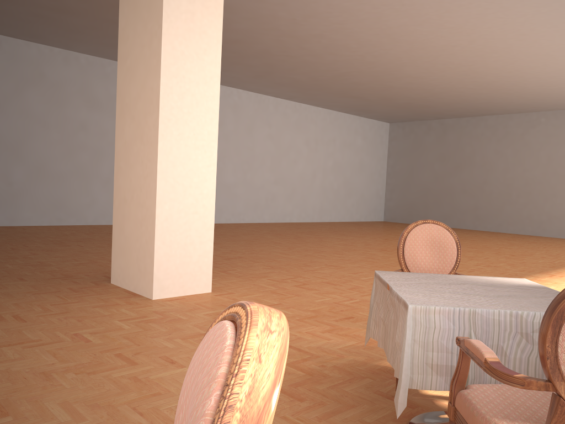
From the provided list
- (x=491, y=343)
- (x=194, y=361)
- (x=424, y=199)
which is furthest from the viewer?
(x=424, y=199)

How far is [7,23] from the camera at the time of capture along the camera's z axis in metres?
9.41

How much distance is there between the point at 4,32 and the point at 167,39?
758 cm

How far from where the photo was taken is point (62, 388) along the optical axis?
251 cm

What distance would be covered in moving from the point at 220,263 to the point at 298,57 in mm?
5833

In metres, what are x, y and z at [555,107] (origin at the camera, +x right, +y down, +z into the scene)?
(8.32, -3.37, 14.91)

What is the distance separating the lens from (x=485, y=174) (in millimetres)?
17054

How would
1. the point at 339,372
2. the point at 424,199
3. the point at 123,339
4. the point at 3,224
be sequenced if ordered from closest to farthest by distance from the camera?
the point at 339,372 < the point at 123,339 < the point at 3,224 < the point at 424,199

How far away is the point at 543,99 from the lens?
45.6 ft

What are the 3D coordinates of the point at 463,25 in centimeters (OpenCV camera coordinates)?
(306, -326, 827)

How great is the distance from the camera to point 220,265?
667 centimetres

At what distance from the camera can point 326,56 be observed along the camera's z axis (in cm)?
1055

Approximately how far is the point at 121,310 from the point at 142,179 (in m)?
1.27

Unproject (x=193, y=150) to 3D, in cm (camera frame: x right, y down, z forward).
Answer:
(-86, -64, 470)

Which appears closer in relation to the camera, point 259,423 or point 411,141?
point 259,423

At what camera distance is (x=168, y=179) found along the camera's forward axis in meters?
4.54

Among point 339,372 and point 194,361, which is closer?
point 194,361

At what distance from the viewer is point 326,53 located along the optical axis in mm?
10384

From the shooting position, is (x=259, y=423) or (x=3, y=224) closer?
(x=259, y=423)

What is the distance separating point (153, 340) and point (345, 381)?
1368 millimetres

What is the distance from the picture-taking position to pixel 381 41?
369 inches

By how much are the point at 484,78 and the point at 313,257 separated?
7040 mm

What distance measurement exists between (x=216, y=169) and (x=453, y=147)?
48.8ft
